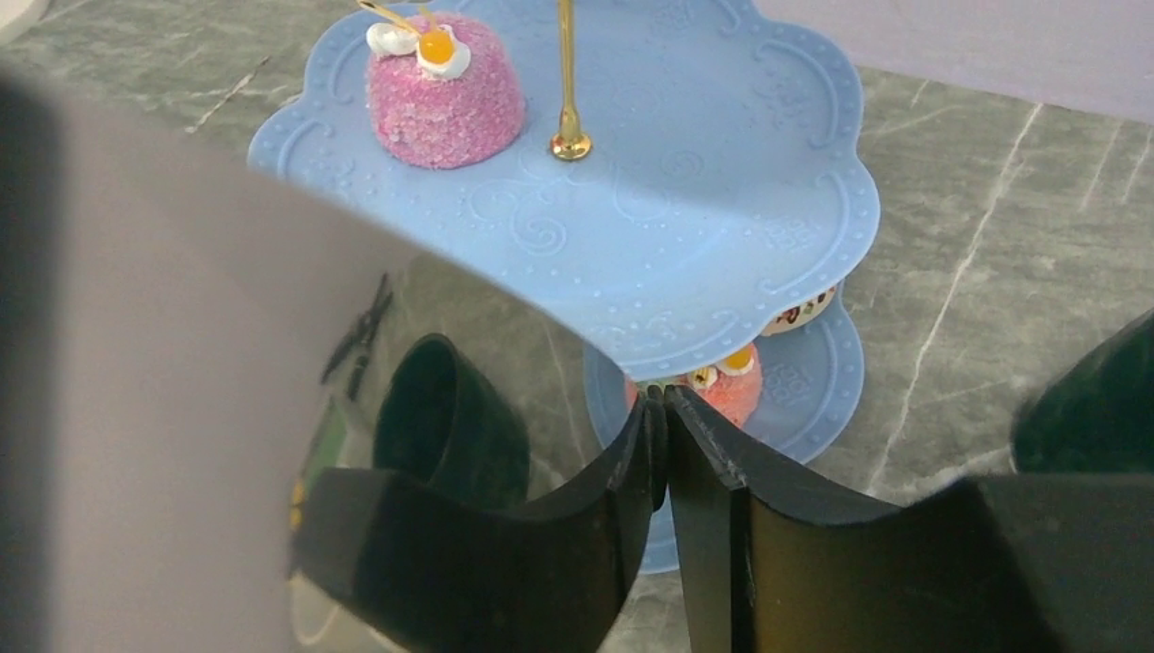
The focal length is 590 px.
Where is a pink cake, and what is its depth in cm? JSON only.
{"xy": [447, 119], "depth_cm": 19.2}
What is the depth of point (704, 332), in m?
0.16
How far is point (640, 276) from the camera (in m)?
0.18
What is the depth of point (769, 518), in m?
0.07
